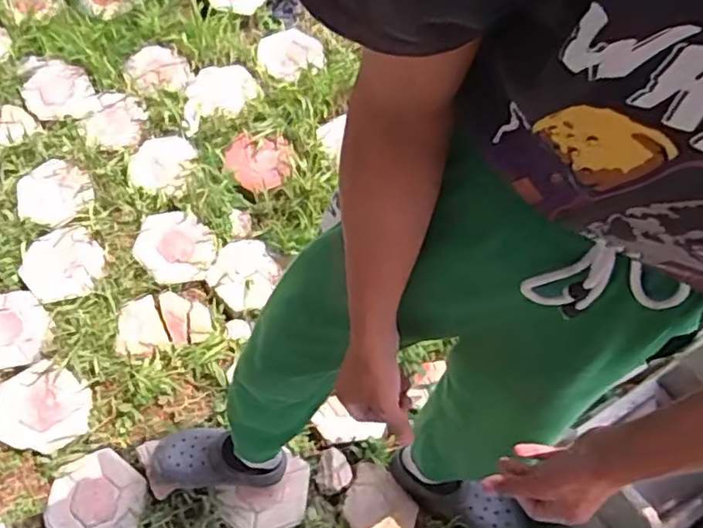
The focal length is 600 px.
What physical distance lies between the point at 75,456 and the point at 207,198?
2.243 feet

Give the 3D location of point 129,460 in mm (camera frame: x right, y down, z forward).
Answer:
(-473, 417, 1194)

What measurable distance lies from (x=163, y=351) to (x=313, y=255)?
0.794 m

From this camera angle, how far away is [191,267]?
1416mm

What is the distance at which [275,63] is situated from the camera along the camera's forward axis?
1761 mm

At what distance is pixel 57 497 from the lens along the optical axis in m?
1.119

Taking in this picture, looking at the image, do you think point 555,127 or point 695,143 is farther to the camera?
point 555,127

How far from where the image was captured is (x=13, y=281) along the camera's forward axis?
1319 millimetres

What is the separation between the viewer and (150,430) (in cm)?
124.7

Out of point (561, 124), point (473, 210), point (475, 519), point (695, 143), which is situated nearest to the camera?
point (695, 143)

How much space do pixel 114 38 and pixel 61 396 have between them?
3.370 ft

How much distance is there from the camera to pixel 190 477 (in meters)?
1.130

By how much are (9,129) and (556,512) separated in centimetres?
153.2

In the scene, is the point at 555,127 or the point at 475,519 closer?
the point at 555,127

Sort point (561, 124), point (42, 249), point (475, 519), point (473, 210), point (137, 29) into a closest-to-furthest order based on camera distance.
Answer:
1. point (561, 124)
2. point (473, 210)
3. point (475, 519)
4. point (42, 249)
5. point (137, 29)

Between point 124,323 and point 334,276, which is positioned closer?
point 334,276

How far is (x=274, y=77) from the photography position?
1.719 m

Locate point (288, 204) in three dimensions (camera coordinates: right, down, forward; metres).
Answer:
(-0.169, -0.151, 1.526)

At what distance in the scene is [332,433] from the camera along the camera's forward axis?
51.21 inches

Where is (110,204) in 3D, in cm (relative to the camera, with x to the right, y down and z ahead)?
(-61.9, -15.4, 145.2)

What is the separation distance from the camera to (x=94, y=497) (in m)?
1.133

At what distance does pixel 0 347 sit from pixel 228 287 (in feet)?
1.774

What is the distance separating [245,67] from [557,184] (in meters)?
1.527
